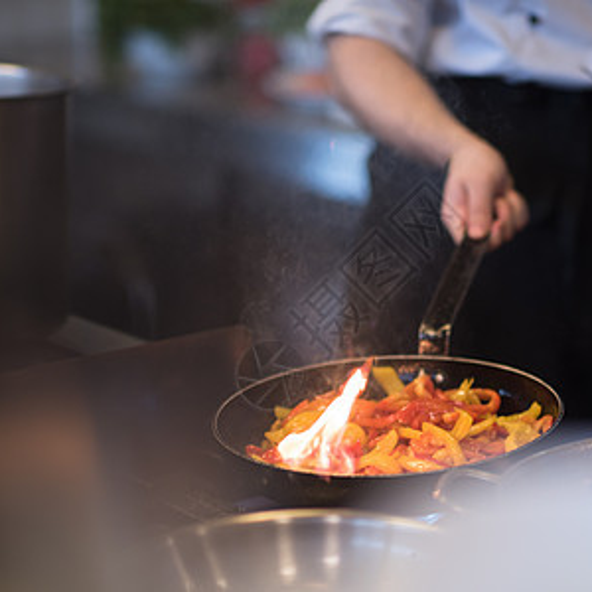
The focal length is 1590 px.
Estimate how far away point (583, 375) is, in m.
1.99
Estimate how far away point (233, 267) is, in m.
1.48
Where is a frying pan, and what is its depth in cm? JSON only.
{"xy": [332, 373], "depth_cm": 129.4}
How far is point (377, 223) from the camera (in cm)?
148.9
